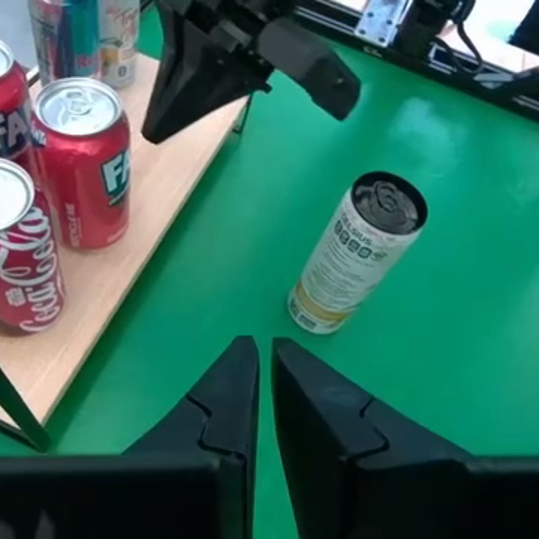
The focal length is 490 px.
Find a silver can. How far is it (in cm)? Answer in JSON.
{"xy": [379, 219], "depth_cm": 31.5}
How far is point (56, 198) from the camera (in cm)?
33.3
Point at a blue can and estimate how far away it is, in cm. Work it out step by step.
Position in the image: (62, 66)
Endpoints: (35, 42), (99, 39)
Apparent span = √((99 - 35)² + (42 - 39)²) = 64 px
Real span ≈ 5.0 cm
Distance from the camera = focal length · real span / apparent span = 490 · 5.0 / 64 = 38.3 cm
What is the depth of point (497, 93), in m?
0.679
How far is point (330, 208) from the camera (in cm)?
52.7
